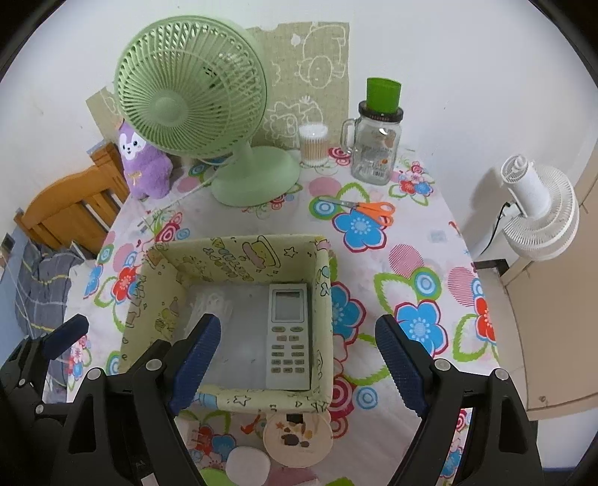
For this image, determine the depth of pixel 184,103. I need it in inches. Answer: Somewhere near 7.2 in.
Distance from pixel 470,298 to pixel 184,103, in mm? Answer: Somewhere around 432 mm.
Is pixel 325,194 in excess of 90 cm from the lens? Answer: no
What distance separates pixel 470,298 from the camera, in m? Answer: Close to 0.253 m.
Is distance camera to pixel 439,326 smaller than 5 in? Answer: no
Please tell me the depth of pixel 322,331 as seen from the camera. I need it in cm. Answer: 16.6 cm from the camera.
